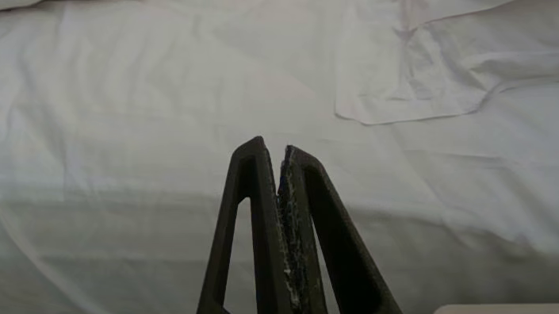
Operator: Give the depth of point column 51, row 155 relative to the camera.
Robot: 0.400 meters.
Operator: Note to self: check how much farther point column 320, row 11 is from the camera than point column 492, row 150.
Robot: 0.138 meters.
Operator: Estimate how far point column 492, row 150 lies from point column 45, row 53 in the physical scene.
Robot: 0.413 meters.
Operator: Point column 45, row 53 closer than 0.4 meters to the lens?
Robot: Nope.
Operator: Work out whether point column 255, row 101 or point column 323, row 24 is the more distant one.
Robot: Point column 323, row 24.
